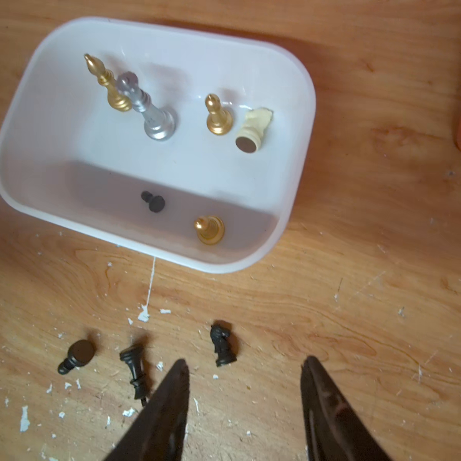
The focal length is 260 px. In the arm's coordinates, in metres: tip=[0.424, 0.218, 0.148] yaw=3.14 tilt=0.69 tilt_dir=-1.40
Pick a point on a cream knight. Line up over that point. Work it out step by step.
Cream knight: pixel (253, 130)
Where the gripper would land: (270, 323)
Error right in the image ≈ -0.011 m
Error up in the image ≈ 0.159 m
Image right, in the arm's axes = (cos(yaw), sin(yaw)) = (cos(3.14), sin(3.14)) = (-1.000, 0.002)
Image up, in the arm's axes = (-sin(yaw), cos(yaw)) = (-0.002, -1.000)
Move = error right × image right + error up × image up = -0.011 × (-1.000, 0.002) + 0.159 × (-0.002, -1.000) = (0.011, -0.159) m
Goal = tip + move = (0.424, 0.218) + (0.011, -0.159) = (0.435, 0.059) m
Length of the move = √(0.011² + (-0.159)²) = 0.159 m
Lined up before moving (within 0.02 m)? 0.159 ≥ 0.02, so no
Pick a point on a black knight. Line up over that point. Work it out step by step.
Black knight: pixel (223, 345)
Where the gripper would land: (270, 323)
Error right in the image ≈ -0.038 m
Error up in the image ≈ -0.015 m
Image right, in the arm's axes = (cos(yaw), sin(yaw)) = (cos(3.14), sin(3.14)) = (-1.000, 0.002)
Image up, in the arm's axes = (-sin(yaw), cos(yaw)) = (-0.002, -1.000)
Move = error right × image right + error up × image up = -0.038 × (-1.000, 0.002) + (-0.015) × (-0.002, -1.000) = (0.038, 0.015) m
Goal = tip + move = (0.424, 0.218) + (0.038, 0.015) = (0.462, 0.233) m
Length of the move = √(0.038² + 0.015²) = 0.041 m
Lined up before moving (within 0.02 m)? 0.041 ≥ 0.02, so no
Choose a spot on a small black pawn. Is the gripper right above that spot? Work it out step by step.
Small black pawn: pixel (154, 202)
Where the gripper would land: (270, 323)
Error right in the image ≈ -0.105 m
Error up in the image ≈ 0.101 m
Image right, in the arm's axes = (cos(yaw), sin(yaw)) = (cos(3.14), sin(3.14)) = (-1.000, 0.002)
Image up, in the arm's axes = (-sin(yaw), cos(yaw)) = (-0.002, -1.000)
Move = error right × image right + error up × image up = -0.105 × (-1.000, 0.002) + 0.101 × (-0.002, -1.000) = (0.105, -0.101) m
Goal = tip + move = (0.424, 0.218) + (0.105, -0.101) = (0.529, 0.117) m
Length of the move = √(0.105² + (-0.101)²) = 0.146 m
Lined up (within 0.02 m)? 0.146 ≥ 0.02, so no
